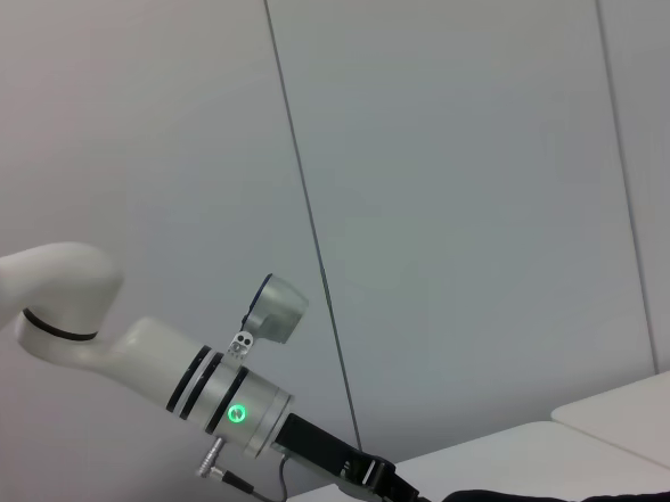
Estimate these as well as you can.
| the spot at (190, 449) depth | 80.5 centimetres |
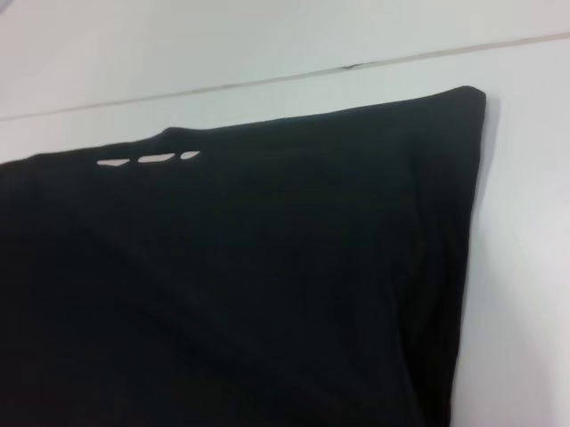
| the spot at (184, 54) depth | 53.3 centimetres |
